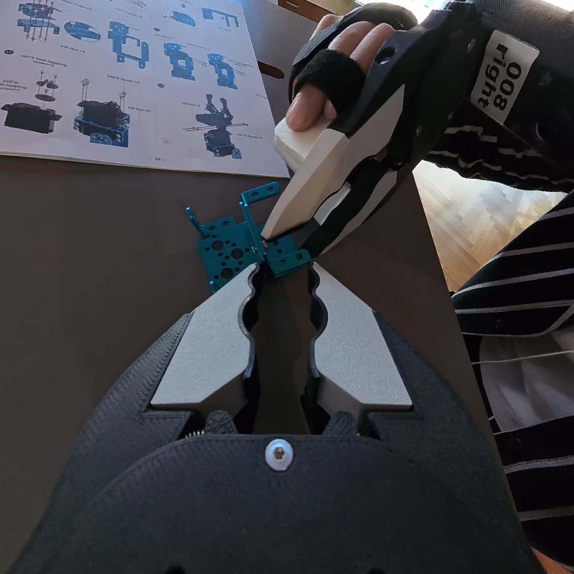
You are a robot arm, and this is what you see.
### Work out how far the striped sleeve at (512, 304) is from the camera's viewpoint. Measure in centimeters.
27.1 cm.

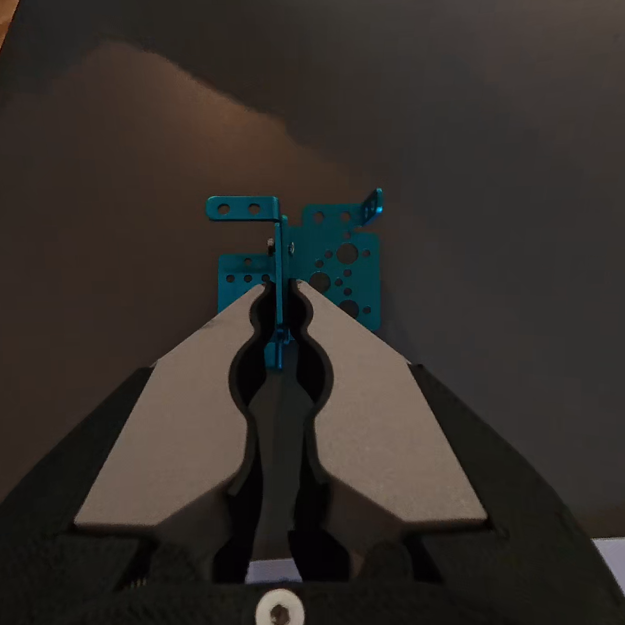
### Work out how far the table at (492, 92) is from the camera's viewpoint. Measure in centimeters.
19.9 cm.

